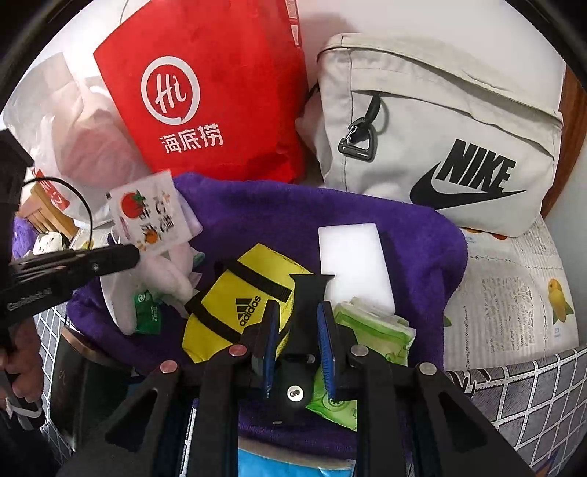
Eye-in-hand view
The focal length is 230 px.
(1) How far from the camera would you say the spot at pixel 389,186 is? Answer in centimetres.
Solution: About 19.2 centimetres
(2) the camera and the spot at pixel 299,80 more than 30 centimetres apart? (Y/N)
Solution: N
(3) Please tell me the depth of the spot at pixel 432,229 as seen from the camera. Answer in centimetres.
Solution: About 17.3 centimetres
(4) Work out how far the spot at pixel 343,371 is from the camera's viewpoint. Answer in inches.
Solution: About 2.8 inches
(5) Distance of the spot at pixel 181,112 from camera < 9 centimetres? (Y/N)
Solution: N
